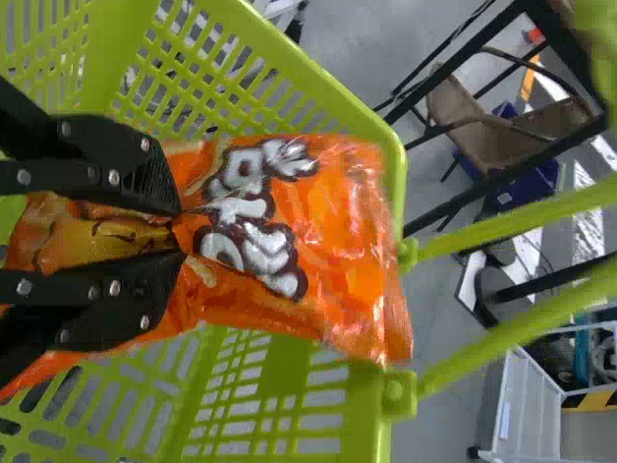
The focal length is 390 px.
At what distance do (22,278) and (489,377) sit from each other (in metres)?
1.834

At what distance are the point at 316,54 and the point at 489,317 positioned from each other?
1.465 meters

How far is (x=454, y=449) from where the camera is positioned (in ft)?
4.466

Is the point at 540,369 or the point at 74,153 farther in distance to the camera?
the point at 540,369

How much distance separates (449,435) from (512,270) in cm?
105.9

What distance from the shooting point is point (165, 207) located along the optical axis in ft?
0.510

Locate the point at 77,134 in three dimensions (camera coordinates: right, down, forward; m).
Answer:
(-0.071, -0.030, 0.119)

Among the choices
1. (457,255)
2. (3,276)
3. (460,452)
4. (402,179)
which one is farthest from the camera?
(457,255)

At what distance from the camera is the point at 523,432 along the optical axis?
149.6 cm

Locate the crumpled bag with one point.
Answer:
(337, 254)

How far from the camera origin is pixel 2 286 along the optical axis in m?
0.096

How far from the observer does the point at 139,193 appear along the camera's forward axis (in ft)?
0.465

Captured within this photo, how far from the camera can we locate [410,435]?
50.81 inches

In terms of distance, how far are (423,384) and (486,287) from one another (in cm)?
185.2

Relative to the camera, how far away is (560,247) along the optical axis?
2537 mm

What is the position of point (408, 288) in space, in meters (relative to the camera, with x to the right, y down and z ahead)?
(0.413, 0.236, 1.600)

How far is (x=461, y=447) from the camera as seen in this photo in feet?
4.534

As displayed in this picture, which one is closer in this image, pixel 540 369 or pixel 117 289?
pixel 117 289
